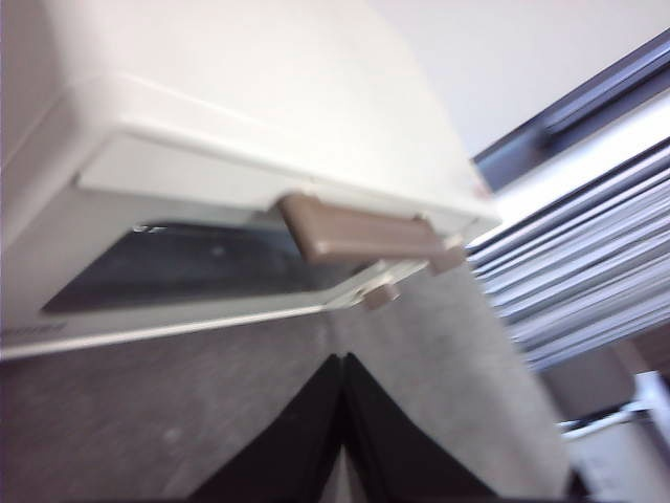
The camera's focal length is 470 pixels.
- Check whether the distance from the camera to the handle at pixel x=356, y=234 is below 10 centimetres.
- No
- Check whether the distance from the camera to the spot at pixel x=29, y=198 is below 20 centimetres.
- Yes
- Check whether the distance from the camera to the spot at pixel x=302, y=486 is below 10 centimetres.
- Yes
- Check whether the distance from the camera to the spot at pixel x=440, y=401 is below 30 centimetres.
- No
- Check whether the distance from the camera to the spot at pixel x=67, y=453 is below 12 centimetres.
- No
- Check whether the distance from the camera to the spot at pixel x=532, y=53 is below 140 centimetres.
- Yes
- Distance of the spot at pixel x=137, y=301 from the lens (centimetres)?
- 24.1 centimetres
